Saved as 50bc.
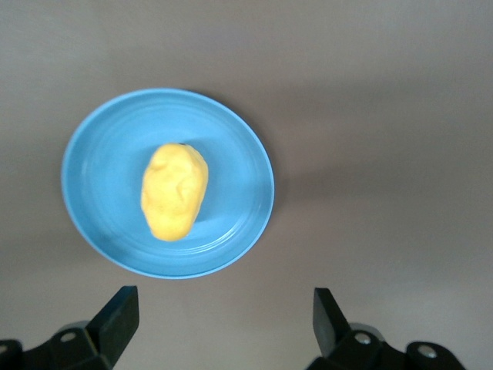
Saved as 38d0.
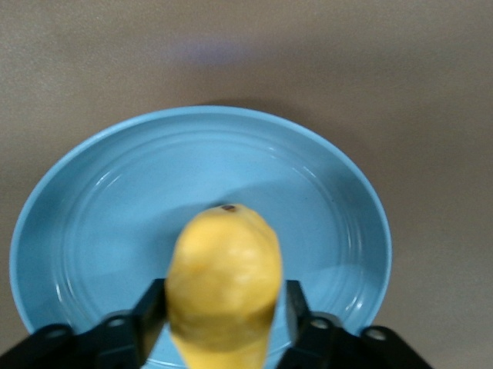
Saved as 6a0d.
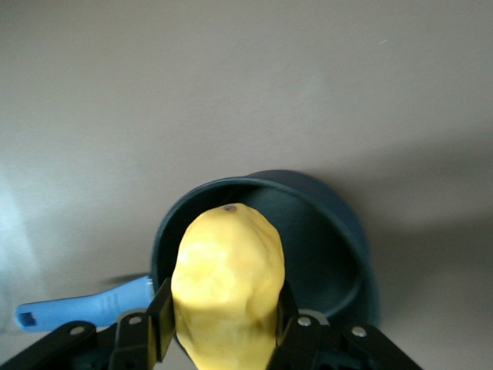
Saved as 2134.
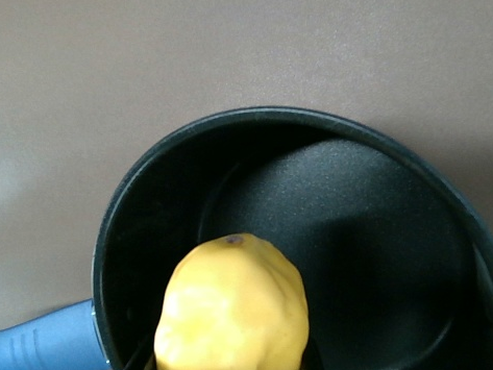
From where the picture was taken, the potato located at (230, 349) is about 4.6 inches away.
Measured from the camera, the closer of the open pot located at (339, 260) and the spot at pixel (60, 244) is the open pot located at (339, 260).
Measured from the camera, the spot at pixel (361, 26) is 8.2 inches away.
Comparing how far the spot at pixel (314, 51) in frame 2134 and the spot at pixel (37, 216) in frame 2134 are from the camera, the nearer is the spot at pixel (314, 51) in frame 2134.
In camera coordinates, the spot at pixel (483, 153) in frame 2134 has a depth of 7.6 inches.
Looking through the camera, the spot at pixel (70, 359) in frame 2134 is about 9.6 inches away.
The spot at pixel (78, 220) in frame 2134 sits 11.9 inches from the camera.
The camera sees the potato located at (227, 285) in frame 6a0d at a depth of 4.8 inches.
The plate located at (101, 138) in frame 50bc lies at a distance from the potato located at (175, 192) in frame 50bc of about 3.8 inches.
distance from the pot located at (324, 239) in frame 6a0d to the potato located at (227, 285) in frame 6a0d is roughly 6.4 inches
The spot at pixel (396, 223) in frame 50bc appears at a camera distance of 13.7 inches.
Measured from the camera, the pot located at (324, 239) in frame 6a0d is 10.4 inches away.
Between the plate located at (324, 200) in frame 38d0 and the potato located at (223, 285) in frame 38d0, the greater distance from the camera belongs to the plate.
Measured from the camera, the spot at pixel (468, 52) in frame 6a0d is 8.3 inches away.
